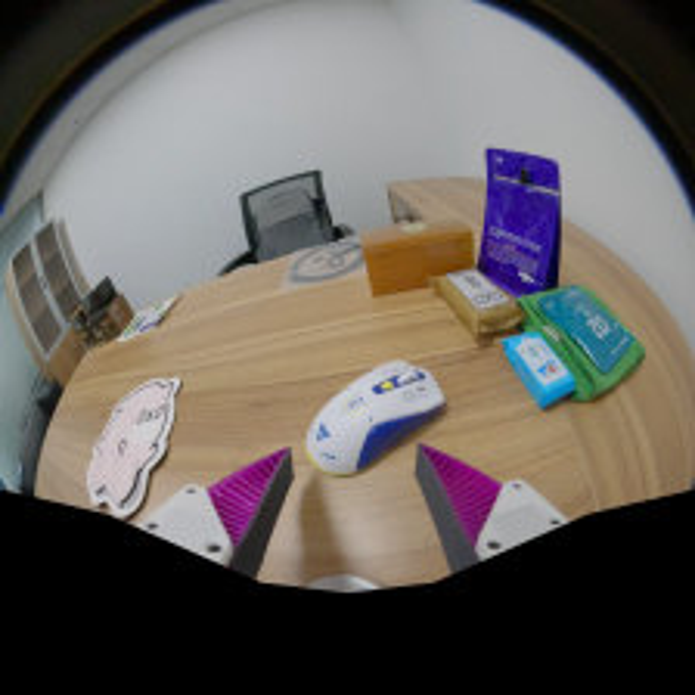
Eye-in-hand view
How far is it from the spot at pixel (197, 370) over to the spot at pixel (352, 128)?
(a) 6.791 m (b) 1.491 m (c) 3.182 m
(b) 1.491 m
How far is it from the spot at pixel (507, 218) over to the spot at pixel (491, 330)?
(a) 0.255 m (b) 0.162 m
(b) 0.162 m
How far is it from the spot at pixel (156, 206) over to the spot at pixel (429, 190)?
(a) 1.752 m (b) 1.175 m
(a) 1.752 m
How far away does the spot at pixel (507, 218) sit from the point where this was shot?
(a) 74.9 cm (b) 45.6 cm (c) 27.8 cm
(c) 27.8 cm
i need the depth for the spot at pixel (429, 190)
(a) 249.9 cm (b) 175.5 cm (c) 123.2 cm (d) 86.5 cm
(d) 86.5 cm
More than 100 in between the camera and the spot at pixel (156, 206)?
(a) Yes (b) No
(b) No
